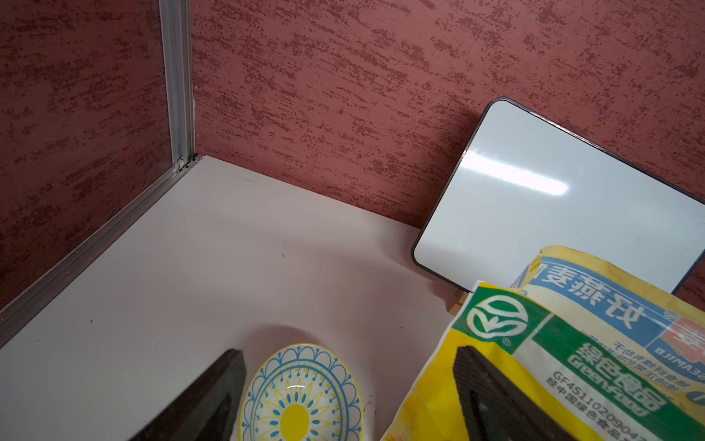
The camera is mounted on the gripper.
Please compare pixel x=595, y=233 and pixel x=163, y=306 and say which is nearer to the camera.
pixel x=163, y=306
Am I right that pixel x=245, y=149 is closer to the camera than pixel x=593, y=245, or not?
No
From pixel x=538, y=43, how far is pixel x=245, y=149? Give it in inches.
roughly 22.8 in
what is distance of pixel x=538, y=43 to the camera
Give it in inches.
Maybe 16.2 in.
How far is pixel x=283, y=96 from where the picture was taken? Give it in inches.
19.1 in, roughly.
